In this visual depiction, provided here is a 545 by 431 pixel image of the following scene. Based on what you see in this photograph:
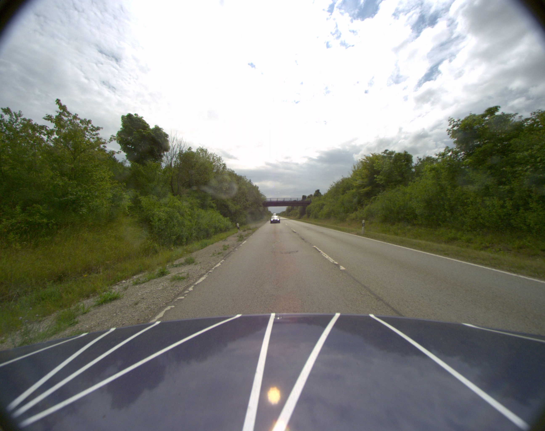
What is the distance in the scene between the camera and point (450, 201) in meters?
10.8

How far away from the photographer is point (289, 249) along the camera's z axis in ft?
30.9

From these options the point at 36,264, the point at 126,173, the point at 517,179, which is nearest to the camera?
the point at 36,264

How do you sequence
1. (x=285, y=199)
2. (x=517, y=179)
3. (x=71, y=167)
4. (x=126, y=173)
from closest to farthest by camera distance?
1. (x=71, y=167)
2. (x=517, y=179)
3. (x=126, y=173)
4. (x=285, y=199)

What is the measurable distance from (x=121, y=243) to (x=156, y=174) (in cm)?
758

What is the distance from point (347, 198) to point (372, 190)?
5.87m

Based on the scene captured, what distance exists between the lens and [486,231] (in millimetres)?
9192

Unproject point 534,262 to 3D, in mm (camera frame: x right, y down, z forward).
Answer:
(8910, 1536, 6529)

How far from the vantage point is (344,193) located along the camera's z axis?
3646cm

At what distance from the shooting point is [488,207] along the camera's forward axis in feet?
28.3

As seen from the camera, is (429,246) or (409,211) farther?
(409,211)

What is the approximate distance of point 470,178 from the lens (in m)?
10.5

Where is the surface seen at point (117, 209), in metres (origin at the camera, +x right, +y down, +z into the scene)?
(-7.12, -0.38, 8.73)

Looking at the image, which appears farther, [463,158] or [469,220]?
[463,158]

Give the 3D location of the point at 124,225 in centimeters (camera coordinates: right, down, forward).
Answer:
(-713, 40, 917)

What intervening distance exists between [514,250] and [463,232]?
2916 millimetres

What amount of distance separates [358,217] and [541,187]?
15.2m

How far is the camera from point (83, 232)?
716cm

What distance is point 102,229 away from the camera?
8.02 metres

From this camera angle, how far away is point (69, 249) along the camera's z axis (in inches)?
238

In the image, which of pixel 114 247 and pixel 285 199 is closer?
pixel 114 247

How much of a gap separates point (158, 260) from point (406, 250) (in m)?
10.7

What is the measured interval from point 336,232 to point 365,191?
12060mm
